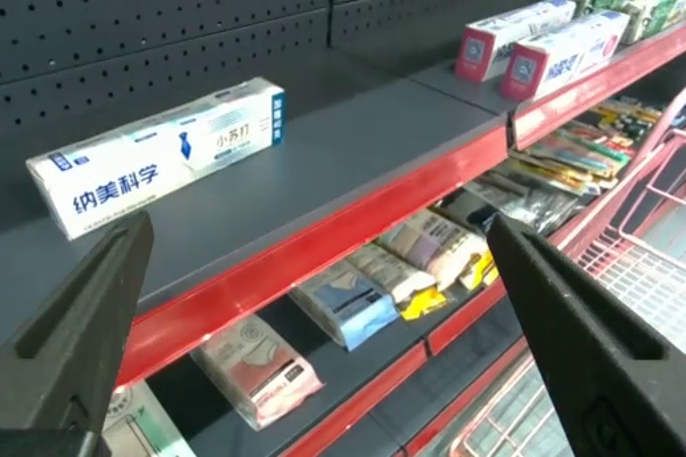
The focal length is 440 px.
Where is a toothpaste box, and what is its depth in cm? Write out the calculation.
Position in the image: (559, 53)
Edge pixels: (555, 28), (574, 77)
Size in the image = √((574 − 555)² + (77 − 28)²) = 53 px
Actual size ≈ 5.7 cm
Distance from the camera = focal length × actual size ÷ size in the image = 440 × 5.7 ÷ 53 = 47.3 cm
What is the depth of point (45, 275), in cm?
29.0
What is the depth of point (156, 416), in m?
0.555
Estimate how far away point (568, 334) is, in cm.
9.2
